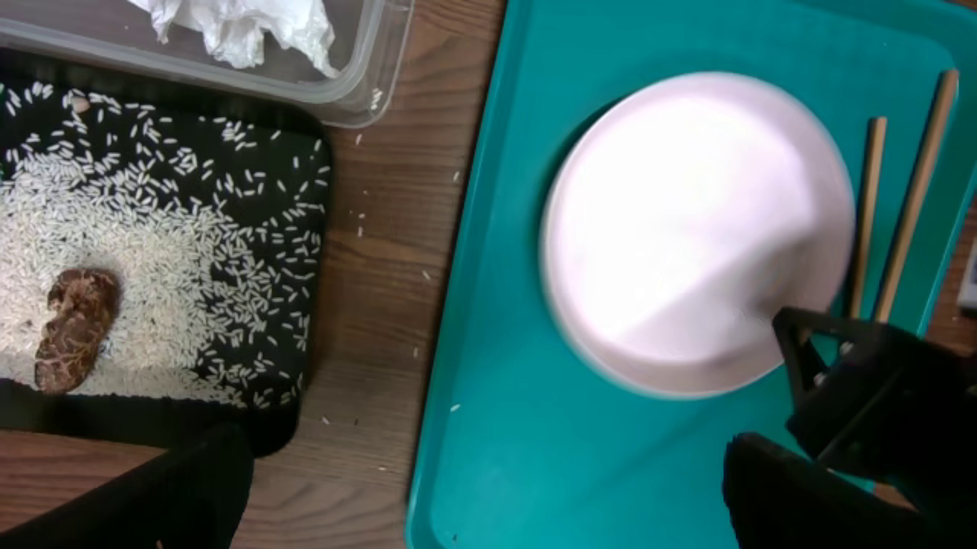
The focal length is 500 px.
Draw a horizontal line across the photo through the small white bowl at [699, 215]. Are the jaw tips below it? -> Yes.
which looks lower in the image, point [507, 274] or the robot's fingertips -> The robot's fingertips are lower in the image.
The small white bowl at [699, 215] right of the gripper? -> Yes.
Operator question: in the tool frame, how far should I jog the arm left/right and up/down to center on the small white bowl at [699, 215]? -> The alignment correction needed for the small white bowl at [699, 215] in gripper coordinates is 128 millimetres to the right and 27 millimetres down.
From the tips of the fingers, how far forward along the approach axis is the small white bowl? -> The approach depth from the fingertips to the small white bowl is about 216 millimetres.
